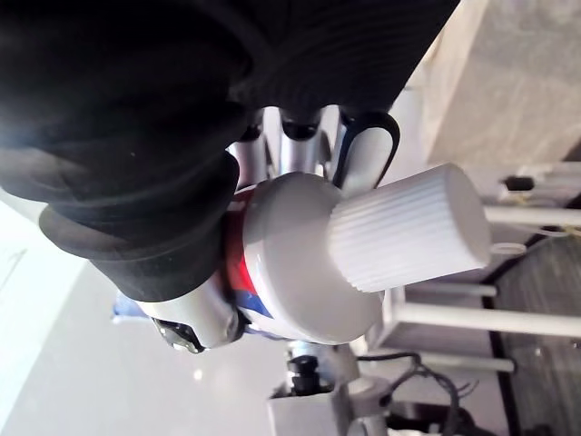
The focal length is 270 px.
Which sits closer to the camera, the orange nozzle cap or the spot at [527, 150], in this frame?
not in view
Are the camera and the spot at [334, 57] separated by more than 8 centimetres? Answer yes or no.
no
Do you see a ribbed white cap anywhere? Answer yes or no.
yes
